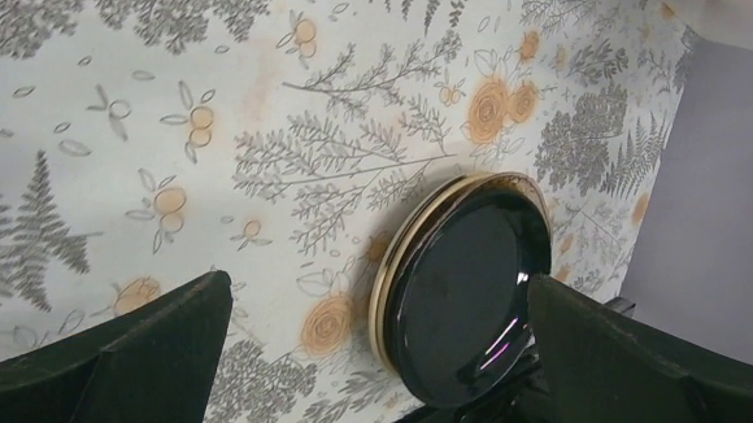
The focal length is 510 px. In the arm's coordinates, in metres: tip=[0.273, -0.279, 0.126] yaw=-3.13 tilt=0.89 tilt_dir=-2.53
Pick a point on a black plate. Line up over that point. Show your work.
Black plate: at (458, 317)
Spot straight below the gripper: (203, 193)
Error right in the picture ≈ 0.154 m
Error up in the picture ≈ -0.124 m
Picture right, in the arm's axes = (cos(yaw), sin(yaw)) = (cos(-3.13), sin(-3.13)) = (-1.000, -0.012)
Picture up, in the arm's axes = (-sin(yaw), cos(yaw)) = (0.012, -1.000)
Move = error right × picture right + error up × picture up = 0.154 × (-1.000, -0.012) + (-0.124) × (0.012, -1.000) = (-0.155, 0.122) m
New position = tip + move = (0.273, -0.279) + (-0.155, 0.122) = (0.118, -0.157) m
Length of the move = √((-0.155)² + 0.122²) = 0.197 m
Lined up already (within 0.02 m)? 0.197 ≥ 0.02, so no
